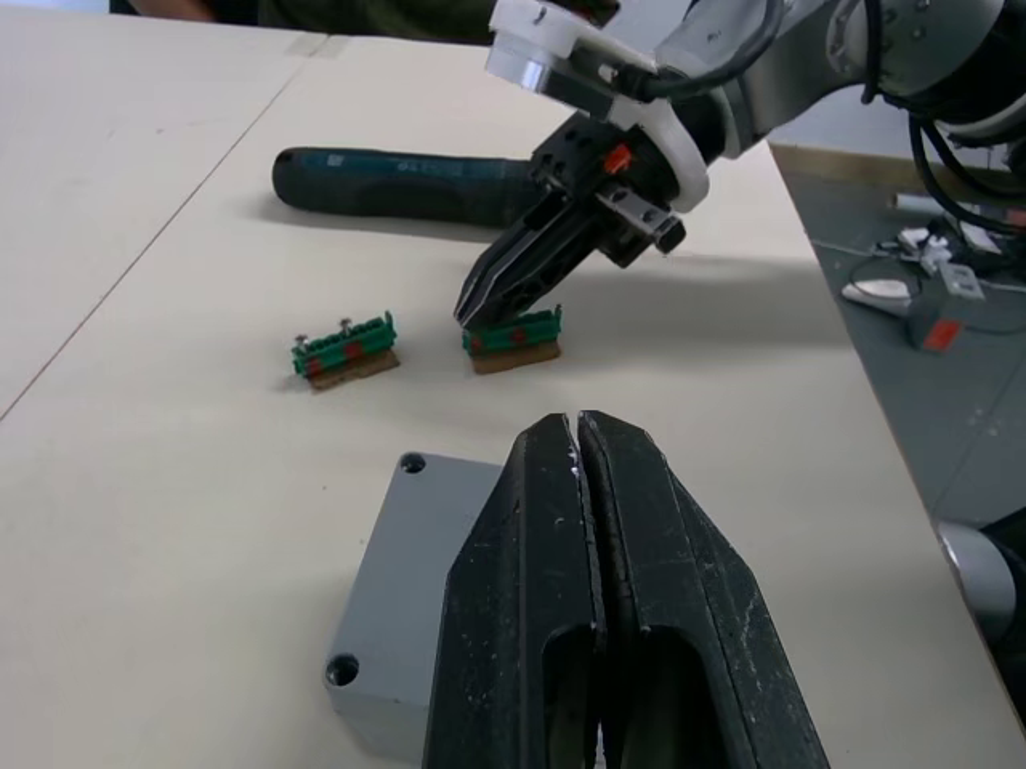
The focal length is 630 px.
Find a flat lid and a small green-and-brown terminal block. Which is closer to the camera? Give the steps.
Flat lid: pixel (407, 567), depth: about 16.6 cm
Small green-and-brown terminal block: pixel (517, 337), depth: about 29.5 cm
Compare the depths: 16.6 < 29.5
Answer: flat lid
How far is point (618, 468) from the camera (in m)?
0.075
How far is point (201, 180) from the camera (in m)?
0.416
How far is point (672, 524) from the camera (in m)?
0.068
